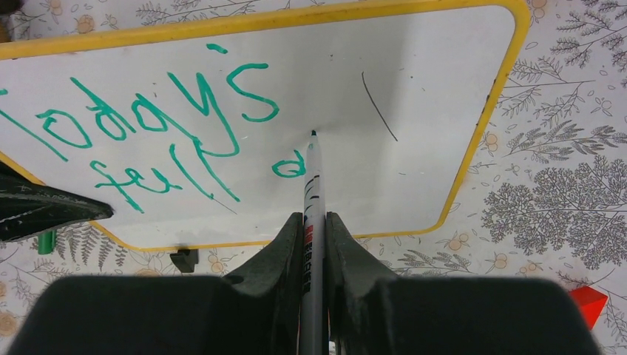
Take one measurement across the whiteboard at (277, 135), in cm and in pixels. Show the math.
Real size ≈ 29.5 cm
Edge pixels: (8, 161), (487, 115)
Size in pixels = √((487 - 8)² + (161 - 115)²) = 481 px
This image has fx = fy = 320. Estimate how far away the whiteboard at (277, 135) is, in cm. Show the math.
Distance from the camera = focal length · real size / size in pixels = 320 · 29.5 / 481 = 19.6 cm
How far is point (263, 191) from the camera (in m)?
0.235
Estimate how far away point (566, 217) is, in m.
0.301
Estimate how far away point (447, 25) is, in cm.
13.8
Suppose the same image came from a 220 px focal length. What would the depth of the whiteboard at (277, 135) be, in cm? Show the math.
Distance from the camera = focal length · real size / size in pixels = 220 · 29.5 / 481 = 13.5 cm
